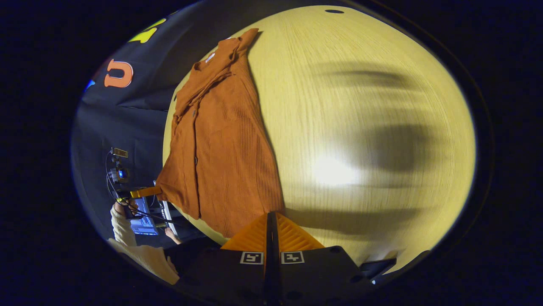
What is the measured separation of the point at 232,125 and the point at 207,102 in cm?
13.8

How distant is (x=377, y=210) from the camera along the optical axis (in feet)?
0.298

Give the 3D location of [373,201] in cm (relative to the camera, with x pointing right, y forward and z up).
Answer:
(9.4, 9.5, -4.7)

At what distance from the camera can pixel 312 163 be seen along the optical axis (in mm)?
135

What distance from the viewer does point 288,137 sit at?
154mm

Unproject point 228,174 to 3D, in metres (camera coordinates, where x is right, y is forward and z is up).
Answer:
(-0.068, 0.199, -0.032)

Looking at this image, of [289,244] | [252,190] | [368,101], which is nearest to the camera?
[289,244]

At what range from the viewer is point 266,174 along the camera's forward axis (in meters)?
0.157

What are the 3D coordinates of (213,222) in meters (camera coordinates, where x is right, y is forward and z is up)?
(-0.119, 0.226, -0.149)

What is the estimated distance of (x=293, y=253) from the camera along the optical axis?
0.061 meters

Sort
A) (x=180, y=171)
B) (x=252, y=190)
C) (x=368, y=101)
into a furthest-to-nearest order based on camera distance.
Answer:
(x=180, y=171)
(x=252, y=190)
(x=368, y=101)

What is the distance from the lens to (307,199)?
5.33 inches

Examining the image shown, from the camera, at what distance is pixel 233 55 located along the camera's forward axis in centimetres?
19.4

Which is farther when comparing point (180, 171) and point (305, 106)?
point (180, 171)

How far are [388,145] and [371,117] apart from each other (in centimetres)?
3.5

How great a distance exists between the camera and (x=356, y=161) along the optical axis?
0.360ft

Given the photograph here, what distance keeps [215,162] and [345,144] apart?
0.200 meters

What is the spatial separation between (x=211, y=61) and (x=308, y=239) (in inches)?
19.62

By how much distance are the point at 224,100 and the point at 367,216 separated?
0.287 metres

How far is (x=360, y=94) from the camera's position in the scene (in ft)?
0.349

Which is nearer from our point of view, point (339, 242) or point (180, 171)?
point (339, 242)

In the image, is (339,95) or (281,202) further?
(281,202)

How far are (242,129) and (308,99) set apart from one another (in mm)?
97
